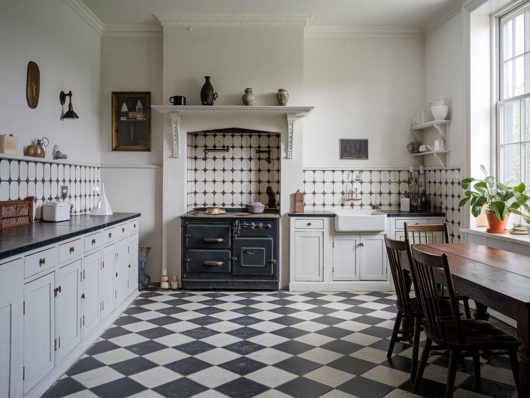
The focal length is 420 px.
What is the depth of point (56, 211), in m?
3.746
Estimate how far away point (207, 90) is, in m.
5.051
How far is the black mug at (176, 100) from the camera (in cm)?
504.3
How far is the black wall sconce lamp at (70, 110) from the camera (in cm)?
430.1
